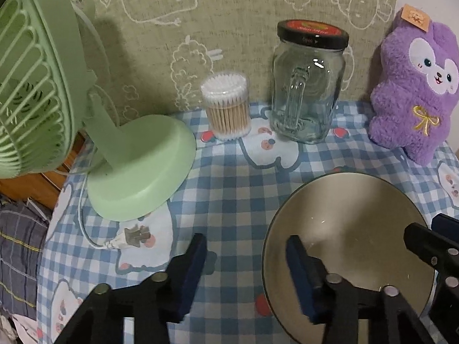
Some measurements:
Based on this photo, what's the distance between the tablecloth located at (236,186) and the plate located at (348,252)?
Around 13.1 centimetres.

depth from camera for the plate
Around 14.1 centimetres.

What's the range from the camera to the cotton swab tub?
Around 21.1 centimetres.

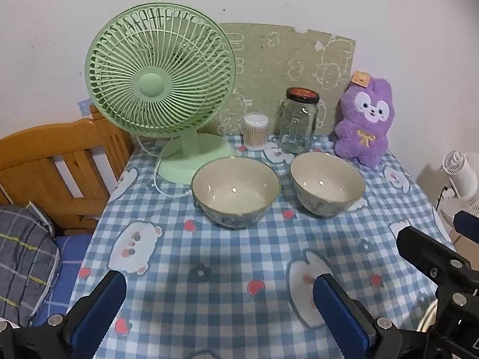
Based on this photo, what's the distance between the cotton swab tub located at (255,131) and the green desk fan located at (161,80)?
Around 25.9 centimetres.

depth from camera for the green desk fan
Around 24.2 centimetres.

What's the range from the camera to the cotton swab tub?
Around 45.3 centimetres.

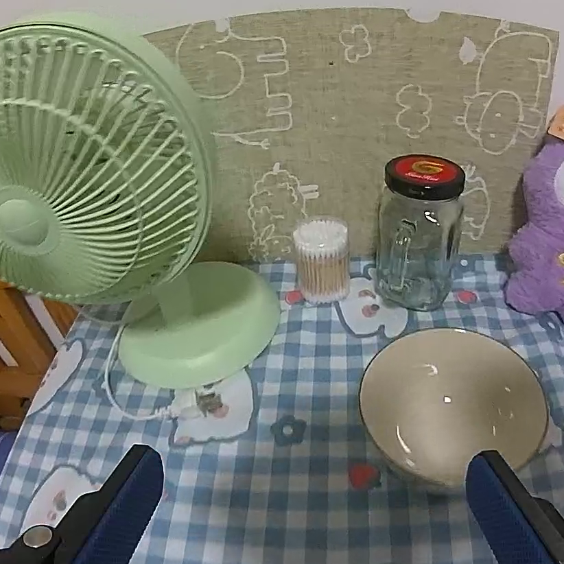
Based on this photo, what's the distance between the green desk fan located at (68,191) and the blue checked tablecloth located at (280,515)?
Around 24.9 centimetres.

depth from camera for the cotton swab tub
Around 39.6 centimetres.

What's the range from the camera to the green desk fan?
Around 18.4 centimetres.

